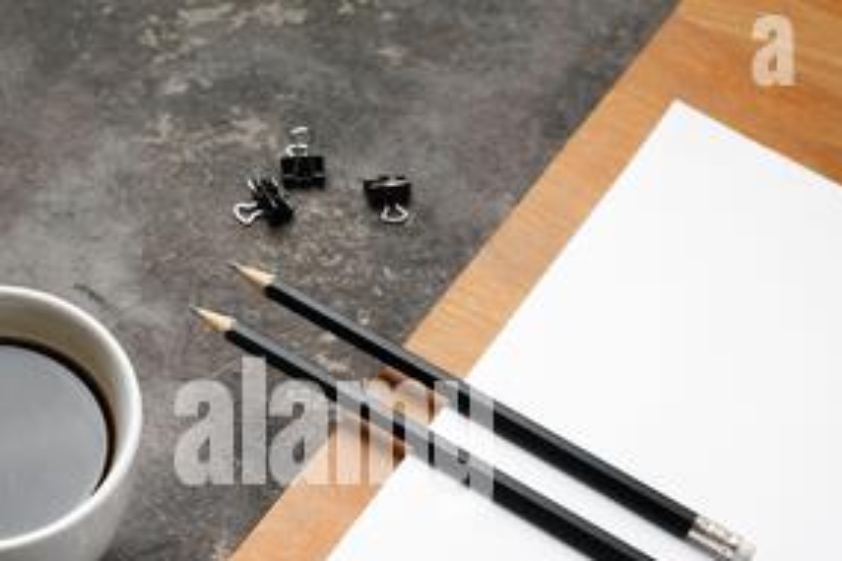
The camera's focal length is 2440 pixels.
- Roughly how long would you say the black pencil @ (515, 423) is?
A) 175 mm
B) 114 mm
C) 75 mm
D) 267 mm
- A
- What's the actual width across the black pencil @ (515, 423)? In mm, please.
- 8 mm
